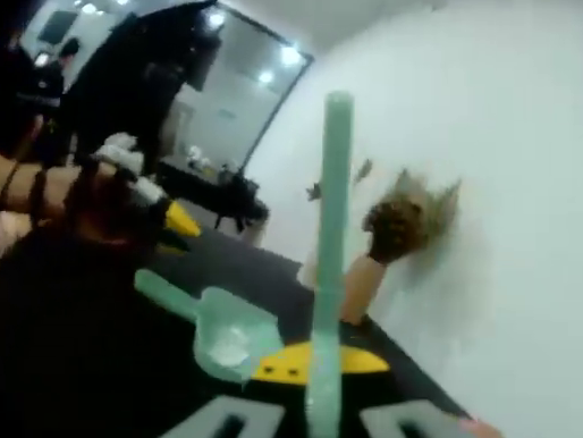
camera range to the spot at column 211, row 125 = 215.8 cm
the spot at column 272, row 102 z-depth = 227.0 cm
viewer distance to the spot at column 416, row 365 = 36.4 cm
real distance the spot at column 238, row 156 to the spot at column 272, row 288 = 210.2 cm
camera proximity the spot at column 472, row 217 vs the spot at column 238, row 156 = the spot at column 472, row 217
closest between the spot at column 272, row 288 and the spot at column 292, row 327 = the spot at column 292, row 327
the spot at column 272, row 102 to the spot at column 472, row 217 straight line = 230.1 cm
